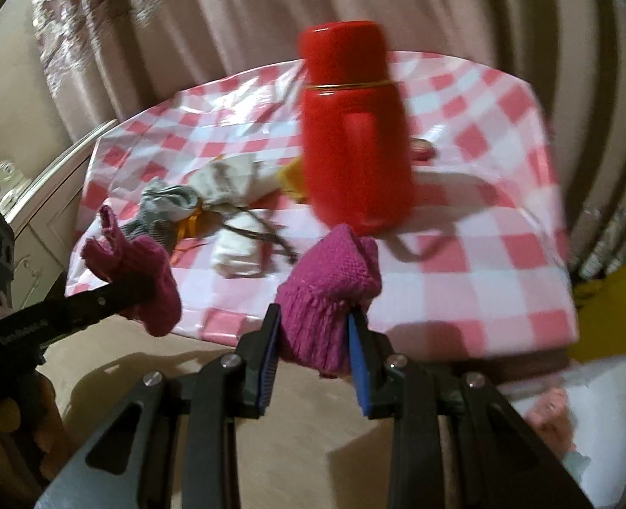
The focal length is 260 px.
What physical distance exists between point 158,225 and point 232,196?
0.438 ft

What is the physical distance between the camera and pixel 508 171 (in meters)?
0.295

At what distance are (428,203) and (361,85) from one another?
7.35 inches

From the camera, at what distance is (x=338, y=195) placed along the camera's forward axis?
0.870ft

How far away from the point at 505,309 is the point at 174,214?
1.380ft

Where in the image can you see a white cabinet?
(42, 192)

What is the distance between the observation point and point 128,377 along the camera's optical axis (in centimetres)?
22.2

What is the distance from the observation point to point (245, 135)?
1.924ft

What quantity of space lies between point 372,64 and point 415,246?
19.4cm

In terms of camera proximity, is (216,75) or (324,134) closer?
(324,134)

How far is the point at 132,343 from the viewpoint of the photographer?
254 mm

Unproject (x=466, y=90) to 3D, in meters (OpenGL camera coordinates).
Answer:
(0.294, 0.309, -0.367)

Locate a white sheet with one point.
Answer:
[589, 415]

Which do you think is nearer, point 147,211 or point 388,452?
point 388,452

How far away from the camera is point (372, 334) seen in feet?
0.319

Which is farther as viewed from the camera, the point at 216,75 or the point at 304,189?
the point at 216,75

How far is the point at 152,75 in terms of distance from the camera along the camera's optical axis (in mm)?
539

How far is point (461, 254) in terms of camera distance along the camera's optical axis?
0.257 m

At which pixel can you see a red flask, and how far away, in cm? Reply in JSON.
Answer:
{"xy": [354, 141], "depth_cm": 20.2}

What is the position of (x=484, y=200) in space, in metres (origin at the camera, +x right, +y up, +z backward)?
(0.240, 0.073, -0.307)
